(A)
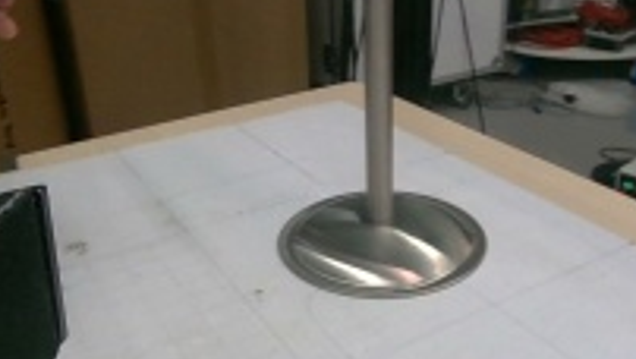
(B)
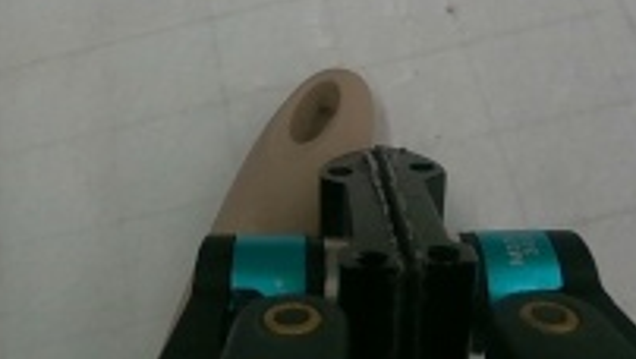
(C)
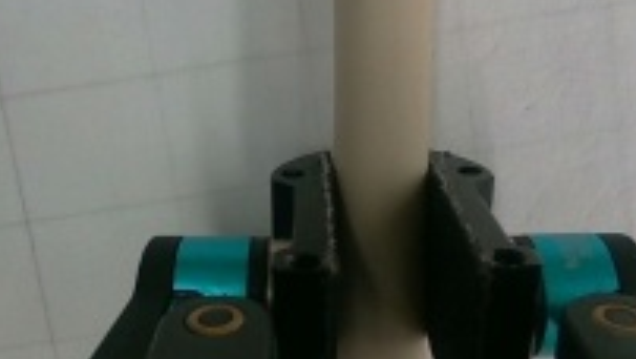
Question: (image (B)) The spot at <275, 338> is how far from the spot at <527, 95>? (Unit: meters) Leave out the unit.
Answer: 0.08

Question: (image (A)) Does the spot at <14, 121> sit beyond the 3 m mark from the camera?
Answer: No

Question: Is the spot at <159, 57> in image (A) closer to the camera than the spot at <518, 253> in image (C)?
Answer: No

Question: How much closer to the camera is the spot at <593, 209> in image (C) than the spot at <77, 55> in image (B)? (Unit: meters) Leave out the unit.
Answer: 0.03

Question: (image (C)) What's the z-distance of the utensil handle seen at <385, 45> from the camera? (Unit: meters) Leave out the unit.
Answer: 0.09

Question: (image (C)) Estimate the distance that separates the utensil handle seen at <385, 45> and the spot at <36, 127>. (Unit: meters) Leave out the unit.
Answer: 0.05

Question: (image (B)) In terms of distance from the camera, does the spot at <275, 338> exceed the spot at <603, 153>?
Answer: No

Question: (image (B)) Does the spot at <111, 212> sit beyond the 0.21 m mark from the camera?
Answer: No

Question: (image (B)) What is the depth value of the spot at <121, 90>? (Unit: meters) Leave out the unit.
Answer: 0.14

